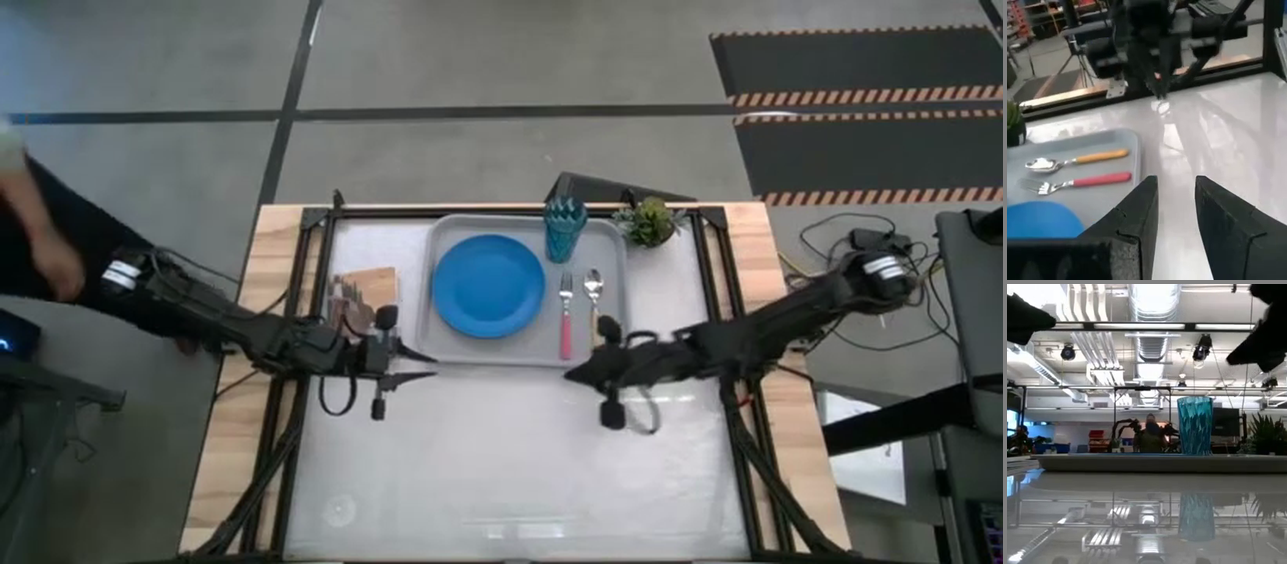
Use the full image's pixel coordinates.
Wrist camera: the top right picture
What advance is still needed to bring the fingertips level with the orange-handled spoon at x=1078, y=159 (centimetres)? 33.7cm
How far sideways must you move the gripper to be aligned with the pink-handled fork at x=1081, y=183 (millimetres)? 133mm left
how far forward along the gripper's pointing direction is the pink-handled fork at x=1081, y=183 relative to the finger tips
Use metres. 0.283m
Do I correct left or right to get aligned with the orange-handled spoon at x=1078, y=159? Left
